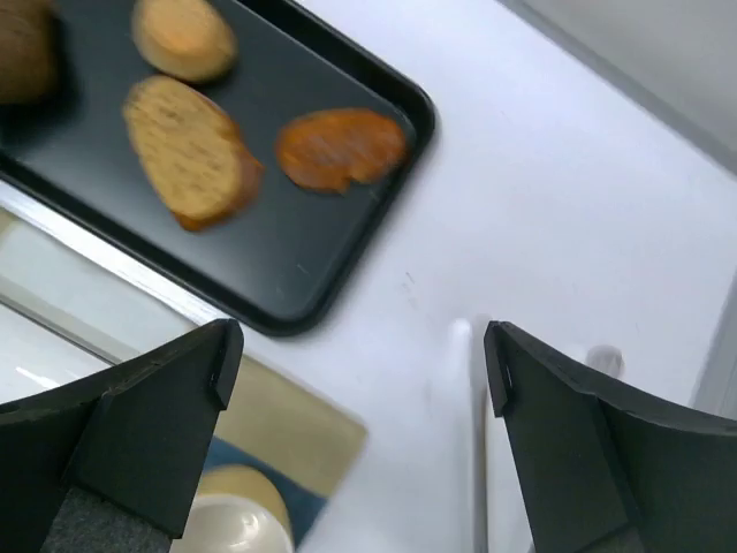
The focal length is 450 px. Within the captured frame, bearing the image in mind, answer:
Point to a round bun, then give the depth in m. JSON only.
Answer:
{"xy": [184, 37], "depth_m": 0.329}

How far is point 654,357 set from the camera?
41.3 cm

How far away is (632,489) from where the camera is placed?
0.067 metres

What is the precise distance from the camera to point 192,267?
33.7 centimetres

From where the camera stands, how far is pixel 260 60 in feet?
1.237

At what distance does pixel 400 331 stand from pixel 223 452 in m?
0.157

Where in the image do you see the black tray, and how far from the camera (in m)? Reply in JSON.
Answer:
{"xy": [302, 244], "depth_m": 0.359}

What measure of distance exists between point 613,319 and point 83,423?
1.398 feet

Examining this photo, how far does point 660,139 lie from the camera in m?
0.456

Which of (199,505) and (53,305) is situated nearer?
(199,505)

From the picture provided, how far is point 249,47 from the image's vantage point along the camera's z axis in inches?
14.83

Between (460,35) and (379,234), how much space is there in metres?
0.213

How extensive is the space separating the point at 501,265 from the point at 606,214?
0.124 m

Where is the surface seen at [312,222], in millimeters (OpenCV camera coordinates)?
(-53, -40, 364)

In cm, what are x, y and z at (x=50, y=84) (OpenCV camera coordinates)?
(-24.0, -13.8, 32.7)

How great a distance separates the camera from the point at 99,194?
33.2 cm

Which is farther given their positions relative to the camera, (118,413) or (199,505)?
(199,505)

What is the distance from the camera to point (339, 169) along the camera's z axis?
1.183 ft

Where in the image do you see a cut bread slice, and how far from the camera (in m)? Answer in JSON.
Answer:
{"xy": [190, 150], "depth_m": 0.331}

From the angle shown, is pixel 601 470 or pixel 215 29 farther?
pixel 215 29
